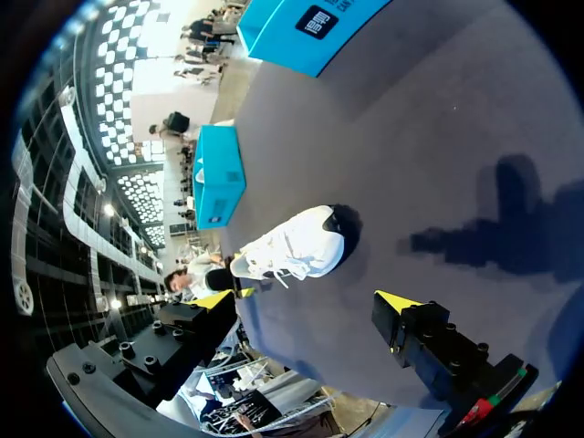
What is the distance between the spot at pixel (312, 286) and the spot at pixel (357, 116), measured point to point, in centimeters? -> 32.0cm
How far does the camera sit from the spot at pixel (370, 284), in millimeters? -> 263mm
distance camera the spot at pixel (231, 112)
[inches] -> 123.9in
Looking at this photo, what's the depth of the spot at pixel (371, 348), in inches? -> 10.3in
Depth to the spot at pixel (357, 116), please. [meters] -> 0.243m
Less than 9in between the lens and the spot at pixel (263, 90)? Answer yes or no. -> no
